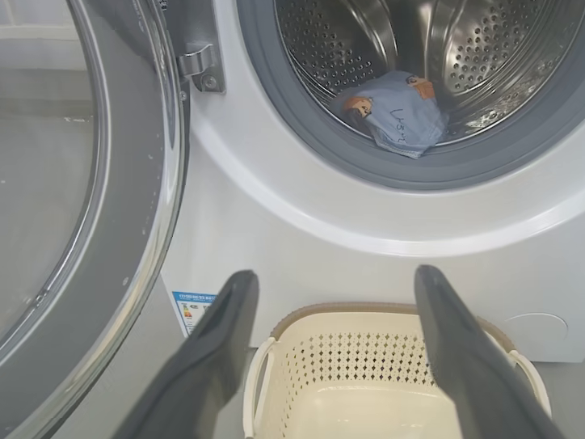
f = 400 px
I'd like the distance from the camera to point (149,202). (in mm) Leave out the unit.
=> 216
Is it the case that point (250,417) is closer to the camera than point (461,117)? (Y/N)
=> Y
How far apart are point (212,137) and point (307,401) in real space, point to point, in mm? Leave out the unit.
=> 356
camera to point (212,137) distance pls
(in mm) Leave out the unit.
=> 378
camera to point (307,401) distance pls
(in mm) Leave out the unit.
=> 517
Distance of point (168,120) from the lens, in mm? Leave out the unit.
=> 204
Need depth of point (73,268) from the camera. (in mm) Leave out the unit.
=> 229
